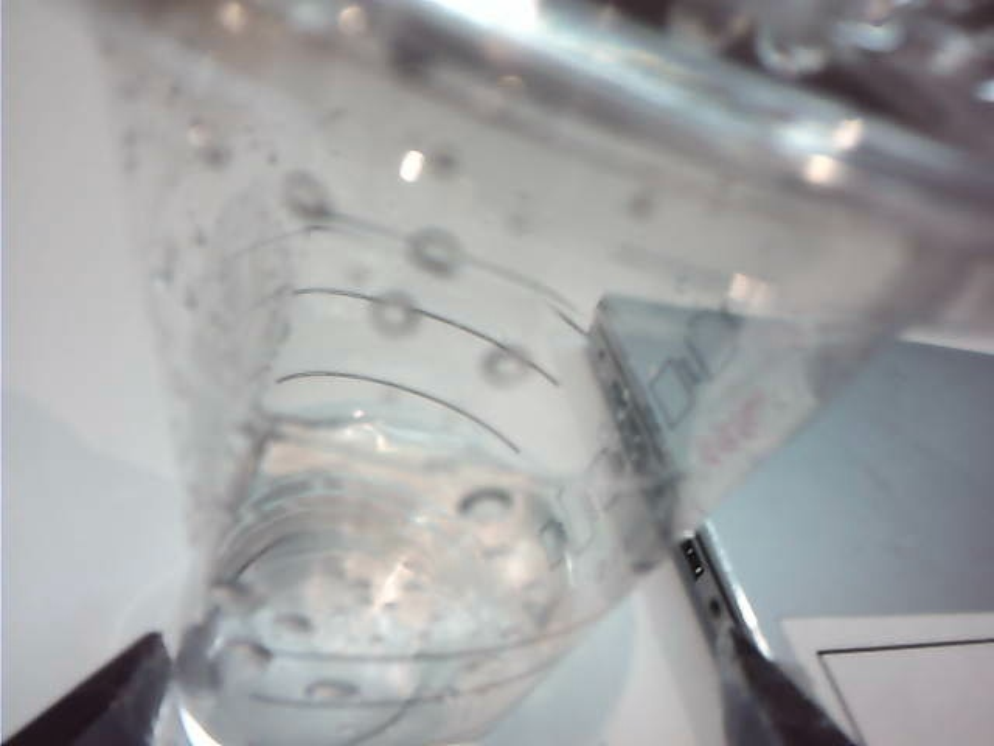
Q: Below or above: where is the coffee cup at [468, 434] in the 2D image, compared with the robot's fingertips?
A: The coffee cup at [468, 434] appears above the robot's fingertips in the 2D image.
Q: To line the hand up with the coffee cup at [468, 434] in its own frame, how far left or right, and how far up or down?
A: Go 5 millimeters to the left and 42 millimeters down.
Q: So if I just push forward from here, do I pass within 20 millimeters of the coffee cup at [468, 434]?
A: no
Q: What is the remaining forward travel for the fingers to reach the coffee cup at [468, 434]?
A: 116 millimeters along the approach axis.
